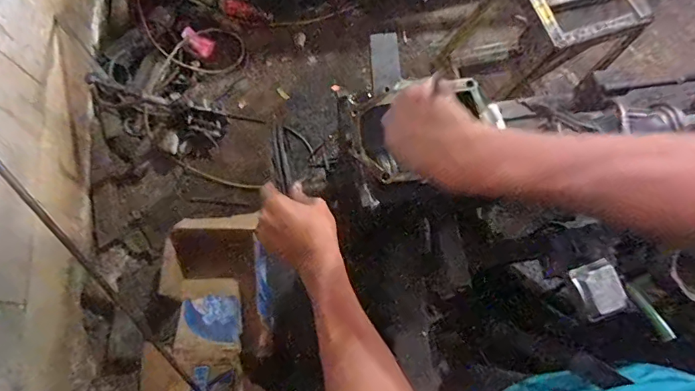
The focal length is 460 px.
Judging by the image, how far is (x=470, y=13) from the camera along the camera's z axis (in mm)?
1574

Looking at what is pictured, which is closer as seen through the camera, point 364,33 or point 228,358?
point 228,358

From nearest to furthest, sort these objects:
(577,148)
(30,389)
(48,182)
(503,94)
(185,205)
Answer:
(577,148)
(30,389)
(48,182)
(185,205)
(503,94)

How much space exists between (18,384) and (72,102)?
802 mm

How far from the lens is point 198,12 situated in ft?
5.283

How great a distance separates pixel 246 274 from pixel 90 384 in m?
0.515

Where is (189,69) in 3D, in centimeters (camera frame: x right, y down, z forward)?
(-54.1, -43.0, 156.1)

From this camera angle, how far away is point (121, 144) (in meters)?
1.445

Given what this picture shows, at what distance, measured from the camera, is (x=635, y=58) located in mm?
1634

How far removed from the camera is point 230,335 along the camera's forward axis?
4.377 ft

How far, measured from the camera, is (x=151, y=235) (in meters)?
1.423

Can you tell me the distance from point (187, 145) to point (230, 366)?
673 mm

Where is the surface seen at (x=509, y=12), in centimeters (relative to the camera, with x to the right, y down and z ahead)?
(54.6, -61.3, 153.7)

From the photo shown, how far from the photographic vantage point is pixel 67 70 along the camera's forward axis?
1380mm

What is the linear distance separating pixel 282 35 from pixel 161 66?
0.426 m

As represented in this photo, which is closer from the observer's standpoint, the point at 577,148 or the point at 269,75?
the point at 577,148

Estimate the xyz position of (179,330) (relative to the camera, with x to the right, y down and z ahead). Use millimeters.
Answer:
(-479, 384, 1298)

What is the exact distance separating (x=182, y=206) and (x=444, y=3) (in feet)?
3.681

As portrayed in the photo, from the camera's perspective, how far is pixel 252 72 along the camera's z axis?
62.76 inches

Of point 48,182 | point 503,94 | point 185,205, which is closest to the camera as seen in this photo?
point 48,182

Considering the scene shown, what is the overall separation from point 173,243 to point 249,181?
0.327 meters

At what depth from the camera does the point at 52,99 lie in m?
1.295

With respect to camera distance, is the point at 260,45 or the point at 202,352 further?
the point at 260,45
